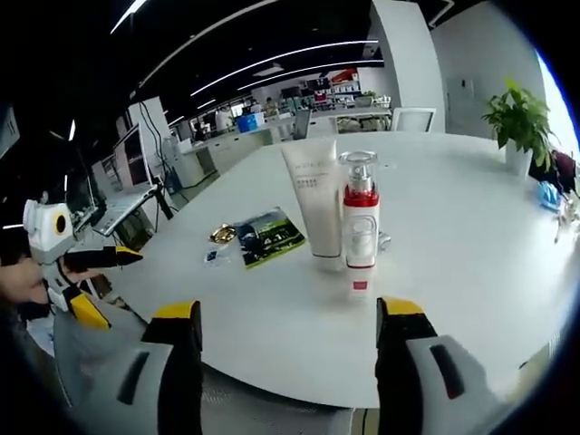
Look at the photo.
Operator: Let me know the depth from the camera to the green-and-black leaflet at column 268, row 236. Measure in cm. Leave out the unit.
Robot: 37.6
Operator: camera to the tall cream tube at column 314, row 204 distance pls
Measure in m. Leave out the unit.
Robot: 0.214
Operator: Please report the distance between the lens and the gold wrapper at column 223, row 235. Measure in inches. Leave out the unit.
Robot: 16.7
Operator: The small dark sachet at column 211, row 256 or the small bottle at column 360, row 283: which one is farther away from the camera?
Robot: small dark sachet
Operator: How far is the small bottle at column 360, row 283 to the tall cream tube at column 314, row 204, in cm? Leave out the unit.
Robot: 10.0
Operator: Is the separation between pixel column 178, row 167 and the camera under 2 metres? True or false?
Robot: False.
